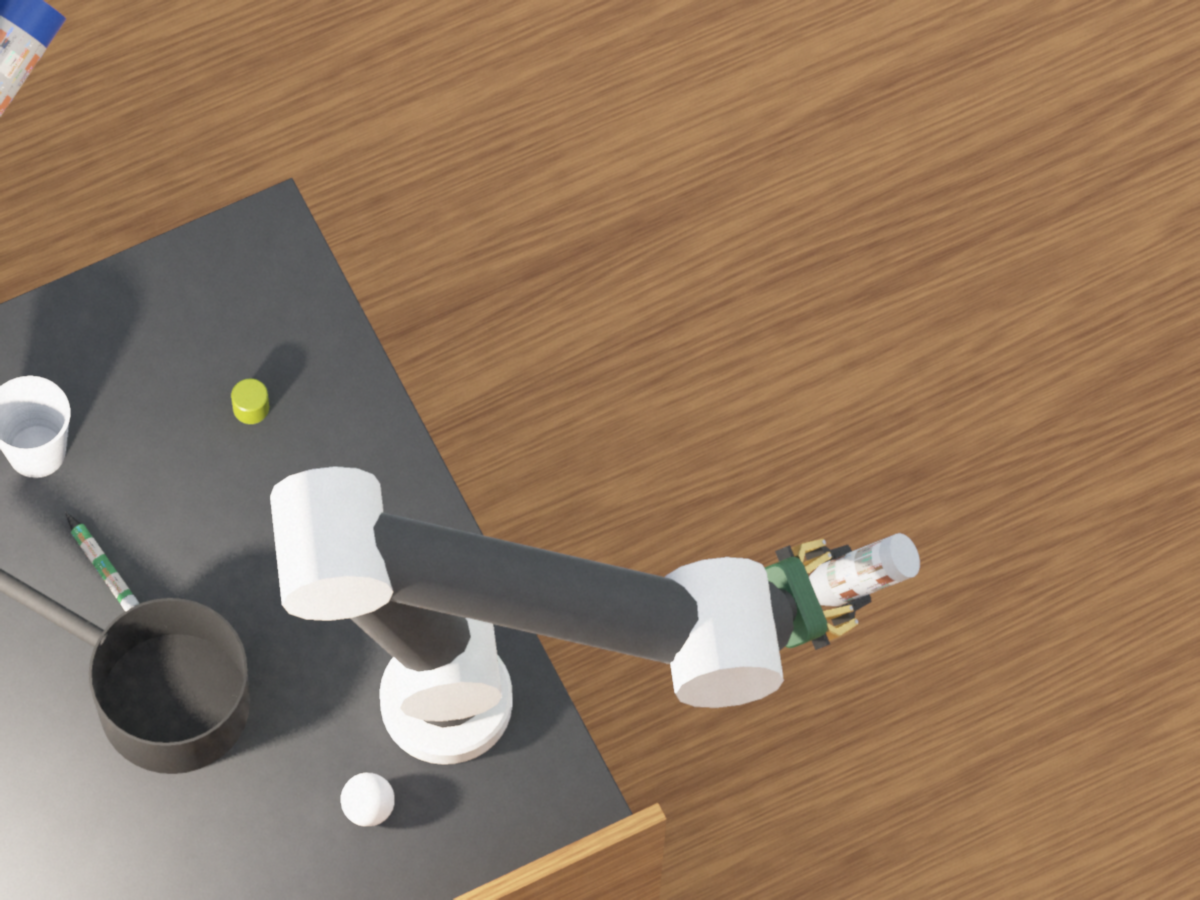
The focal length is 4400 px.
(1) What depth would a depth sensor at the camera report for the cup located at [33, 425], in metres?
Solution: Looks like 4.93m.
(2) Guess how far point [588, 370] is from the lens. Answer in metres.
Solution: The camera is 5.76m from point [588, 370].
(3) How much distance separates the camera from the ball located at [367, 799], in metres?
Solution: 4.70m from the camera.
(4) point [195, 620] further than 7m from cam
Answer yes or no.
Solution: no
(5) Tell which is farther away: the pot located at [159, 678] or point [459, 72].
Solution: The more distant is point [459, 72].
(6) I want to know how far point [814, 642] is from the camera. Answer in metres.
Solution: I'd say 4.55m.
(7) How much is the distance from point [588, 370] to point [231, 652], in metres?
Solution: About 1.08m apart.
(8) Based on this photo, what's the distance between the pot located at [159, 678] and the cup located at [33, 425], in metres?
Solution: Roughly 0.34m in a straight line.
